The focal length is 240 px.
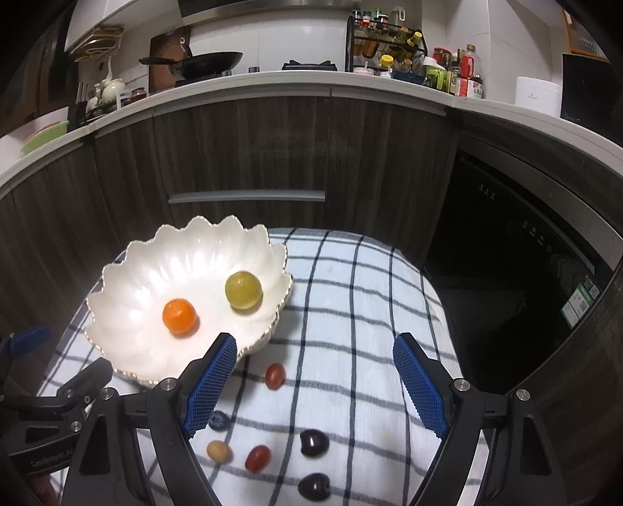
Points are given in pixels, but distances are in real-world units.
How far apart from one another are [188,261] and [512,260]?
626 mm

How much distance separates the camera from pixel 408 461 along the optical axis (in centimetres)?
15.0

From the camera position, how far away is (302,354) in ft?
0.852

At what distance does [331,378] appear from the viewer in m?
0.235

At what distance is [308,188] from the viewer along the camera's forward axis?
73.7 centimetres

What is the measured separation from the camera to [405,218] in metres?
0.786

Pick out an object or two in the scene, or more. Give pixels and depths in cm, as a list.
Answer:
- blueberry [219, 420]: 18.1 cm
- tan fruit [218, 452]: 15.2 cm
- blue-checked cloth [351, 304]: 31.7 cm
- white scalloped bowl [129, 343]: 22.8 cm
- green grape [242, 290]: 27.6 cm

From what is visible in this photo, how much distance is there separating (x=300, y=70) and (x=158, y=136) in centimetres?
51.0

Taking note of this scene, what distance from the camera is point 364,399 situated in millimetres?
214

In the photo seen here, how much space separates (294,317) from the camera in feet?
0.985

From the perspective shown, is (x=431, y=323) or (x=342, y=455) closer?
(x=342, y=455)

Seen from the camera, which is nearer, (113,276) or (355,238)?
(113,276)

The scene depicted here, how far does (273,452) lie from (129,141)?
0.987 metres

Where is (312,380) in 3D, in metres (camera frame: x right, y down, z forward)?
(-0.002, 0.117, 0.234)

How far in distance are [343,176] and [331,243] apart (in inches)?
14.88

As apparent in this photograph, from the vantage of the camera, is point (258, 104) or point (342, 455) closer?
point (342, 455)

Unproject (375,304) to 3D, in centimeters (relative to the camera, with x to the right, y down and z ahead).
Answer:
(8.2, 4.8, 31.4)

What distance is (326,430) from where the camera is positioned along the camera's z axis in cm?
19.0
